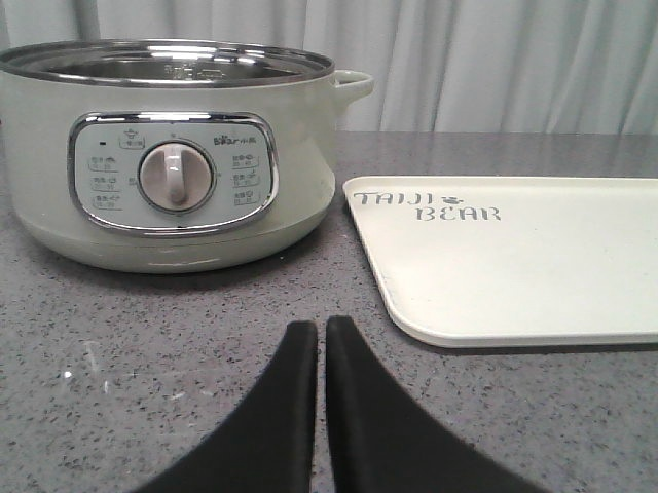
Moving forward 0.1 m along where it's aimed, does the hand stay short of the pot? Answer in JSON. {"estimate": true}
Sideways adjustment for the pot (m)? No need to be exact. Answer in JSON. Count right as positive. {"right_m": -0.08}
